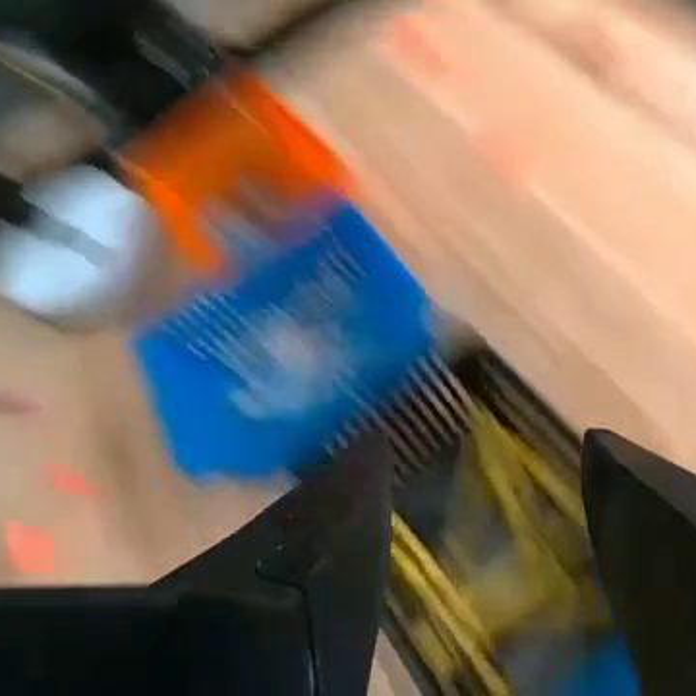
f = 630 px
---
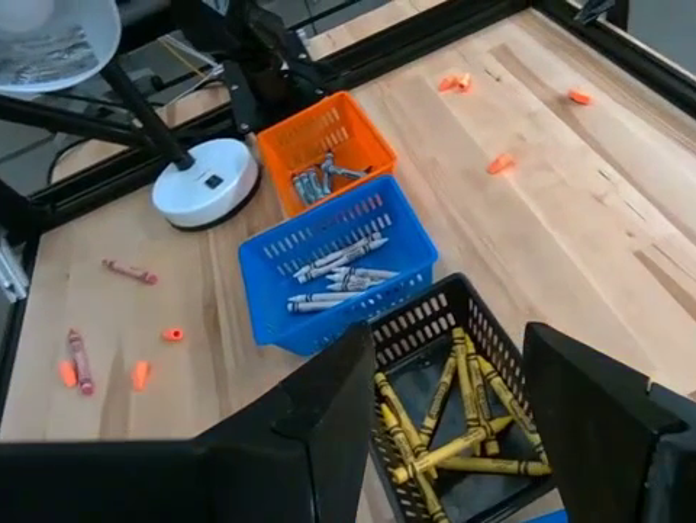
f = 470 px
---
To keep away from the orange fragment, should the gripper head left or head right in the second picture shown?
Left

